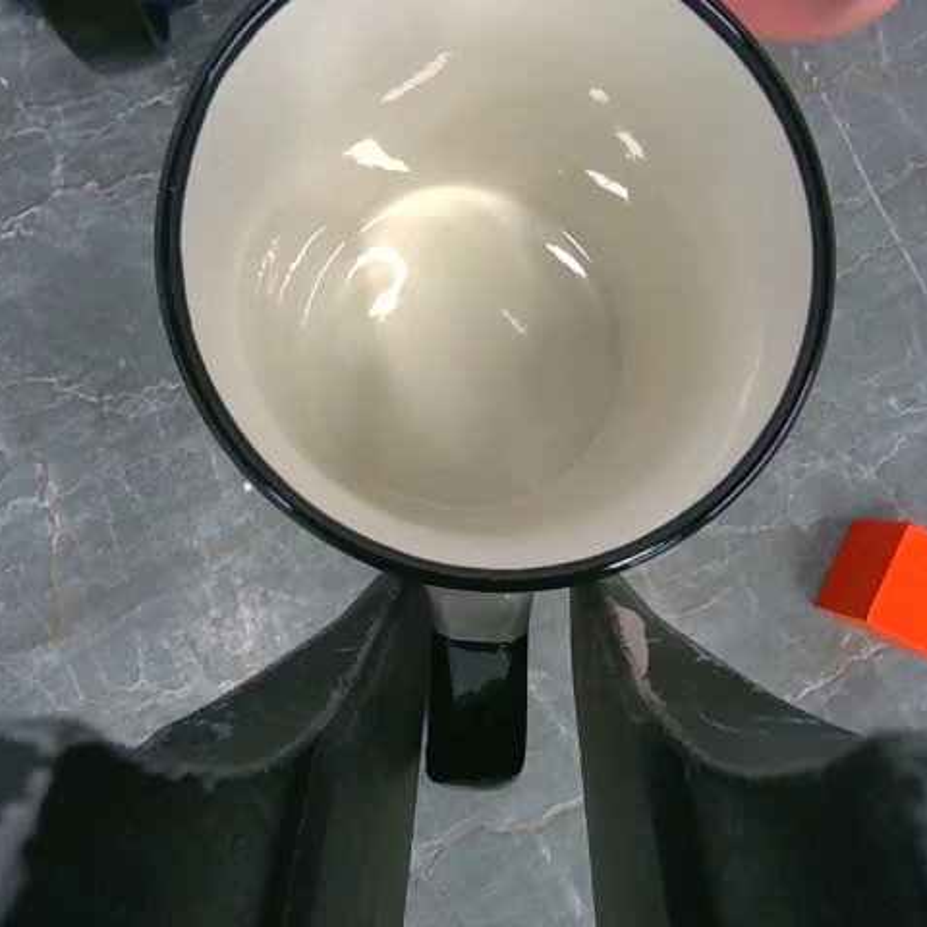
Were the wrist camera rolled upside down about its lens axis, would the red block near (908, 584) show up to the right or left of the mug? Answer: left
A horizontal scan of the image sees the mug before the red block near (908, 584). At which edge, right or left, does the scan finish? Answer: right
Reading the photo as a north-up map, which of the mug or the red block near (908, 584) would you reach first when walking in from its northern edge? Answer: the mug
